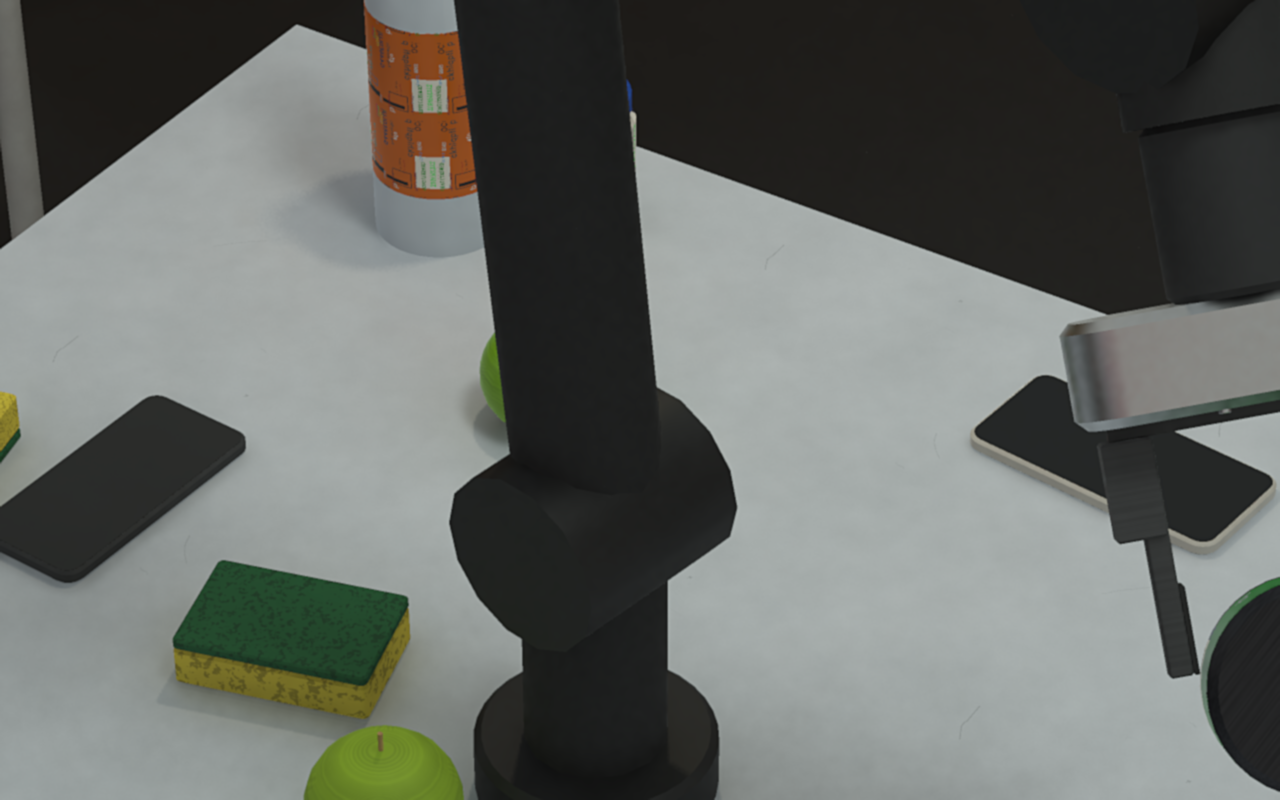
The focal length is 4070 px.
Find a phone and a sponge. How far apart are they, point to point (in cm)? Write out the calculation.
Phone: pixel (115, 487), depth ~ 213.6 cm
Sponge: pixel (292, 639), depth ~ 200.9 cm
Offset in the image plane ~ 12.6 cm
Depth offset = 213.6 - 200.9 = 12.7 cm
Straight-line distance = sqrt(offset in the image plane**2 + depth offset**2) = sqrt(12.6**2 + 12.7**2) = 17.9 cm
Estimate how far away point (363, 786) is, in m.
1.872
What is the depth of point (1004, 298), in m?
2.281
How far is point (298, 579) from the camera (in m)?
2.045
